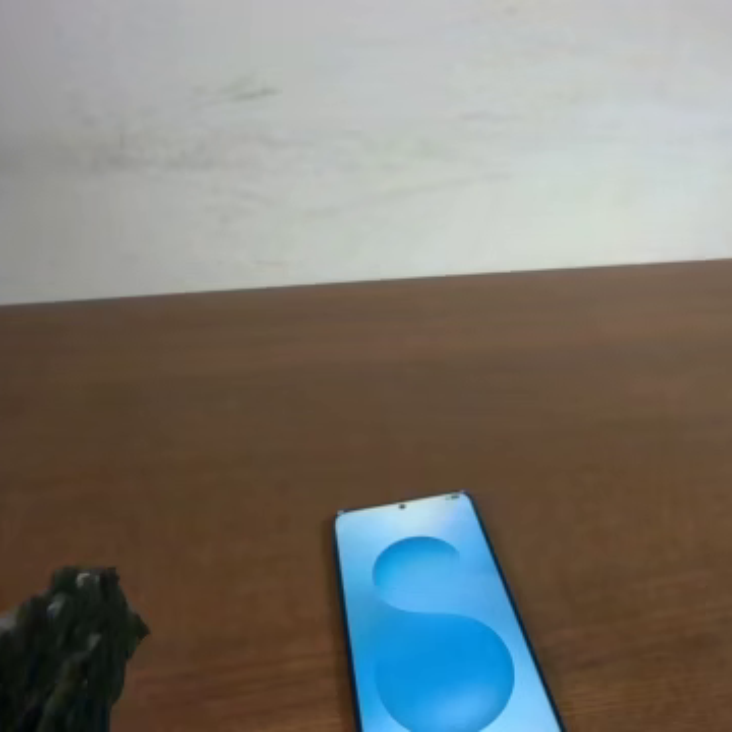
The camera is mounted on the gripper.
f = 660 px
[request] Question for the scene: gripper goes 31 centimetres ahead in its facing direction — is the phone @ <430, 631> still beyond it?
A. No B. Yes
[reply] A. No
